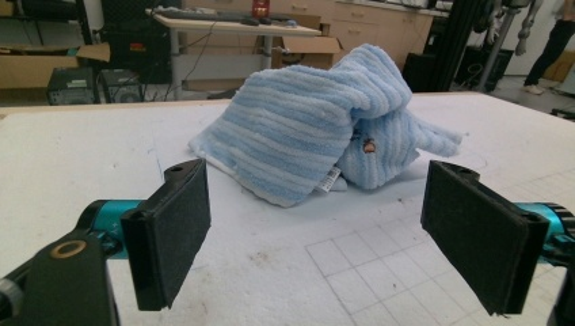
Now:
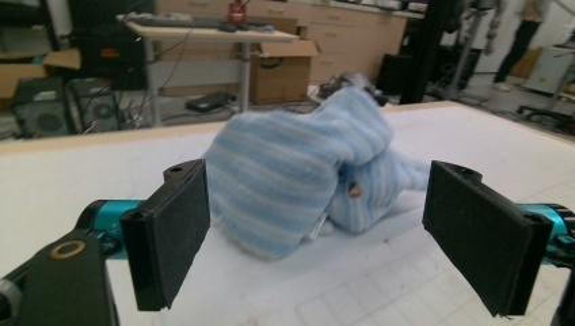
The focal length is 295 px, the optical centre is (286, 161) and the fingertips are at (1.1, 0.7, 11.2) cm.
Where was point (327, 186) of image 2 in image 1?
[341, 135]
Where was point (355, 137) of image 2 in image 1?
[372, 87]
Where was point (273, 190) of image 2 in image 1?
[287, 137]
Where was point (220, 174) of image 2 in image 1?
[237, 130]
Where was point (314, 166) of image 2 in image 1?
[329, 111]
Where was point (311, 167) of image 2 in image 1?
[326, 112]
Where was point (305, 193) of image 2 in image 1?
[319, 140]
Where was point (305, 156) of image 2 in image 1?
[321, 102]
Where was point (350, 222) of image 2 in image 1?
[364, 177]
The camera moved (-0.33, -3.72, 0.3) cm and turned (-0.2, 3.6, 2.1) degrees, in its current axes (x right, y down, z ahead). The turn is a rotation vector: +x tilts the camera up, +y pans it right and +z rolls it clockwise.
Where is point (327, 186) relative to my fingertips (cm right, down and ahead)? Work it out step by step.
Same point in image 1: (341, 135)
Lens distortion: small
Without the rotation = (341, 135) rotated by (0.2, -3.6, -2.1) degrees = (321, 133)
Shift in y = 133 - 186 = -53 px
Pixels from centre = 133 - 161 = -28 px
Depth = (focal length · move down - pixels from centre · move ahead) / shift = (295 · (-3.72) - (-28) · 0.3) / (-53) = (-1097.4 - (-8.4)) / (-53) = -1089 / (-53) = 20.5 cm
Right of the camera = (x - centre x) · depth / focal length = (327 - 286) · 20.5 / 295 = 2.8 cm
Down from the camera = (y - centre y) · depth / focal length = (186 - 161) · 20.5 / 295 = 1.7 cm
Offset = (right, down, depth) - fingertips = (2.8, 1.7, 20.5) - (1.1, 0.7, 11.2) = (1.7, 1.0, 9.3) cm
Between the fingers? no
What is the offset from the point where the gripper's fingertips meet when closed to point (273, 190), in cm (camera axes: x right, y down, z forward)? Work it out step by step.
Same point in image 1: (287, 137)
Lens distortion: small
Without the rotation = (287, 137) rotated by (0.2, -3.6, -2.1) degrees = (268, 136)
Shift in y = 136 - 190 = -54 px
Pixels from centre = 136 - 161 = -25 px
Depth = (focal length · move down - pixels from centre · move ahead) / shift = (295 · (-3.72) - (-25) · 0.3) / (-54) = (-1097.4 - (-7.5)) / (-54) = -1089.9 / (-54) = 20.2 cm
Right of the camera = (x - centre x) · depth / focal length = (273 - 286) · 20.2 / 295 = -0.9 cm
Down from the camera = (y - centre y) · depth / focal length = (190 - 161) · 20.2 / 295 = 2.0 cm
Offset = (right, down, depth) - fingertips = (-0.9, 2.0, 20.2) - (1.1, 0.7, 11.2) = (-2.0, 1.3, 9.0) cm
Between the fingers? no
